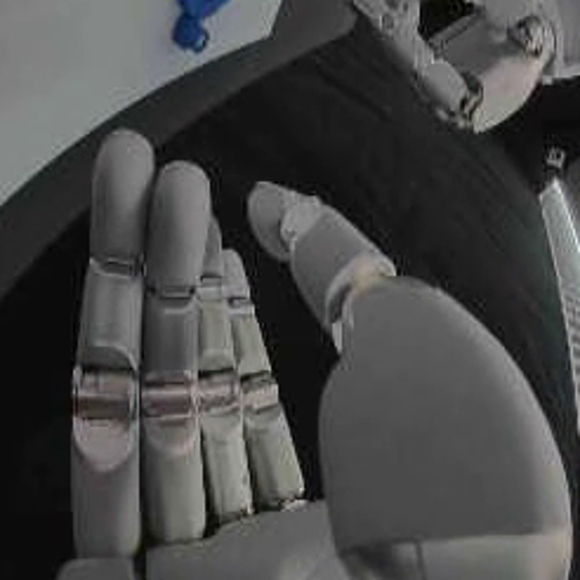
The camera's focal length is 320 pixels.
**Question:** Which of the spot at (x=522, y=142) or the spot at (x=378, y=81) is the shorter distance from the camera?
**Answer:** the spot at (x=378, y=81)

**Question:** Tell which is farther away: the spot at (x=128, y=88) or the spot at (x=387, y=194).
**Answer:** the spot at (x=387, y=194)

**Question:** distance camera the spot at (x=359, y=185)
**Answer:** roughly 1.10 m

**Question:** What's the distance from my viewpoint to the spot at (x=545, y=361)?
**Answer:** roughly 1.23 m

**Question:** What's the 3D distance the spot at (x=545, y=361) to the spot at (x=359, y=185)?
**Answer:** roughly 1.17 m

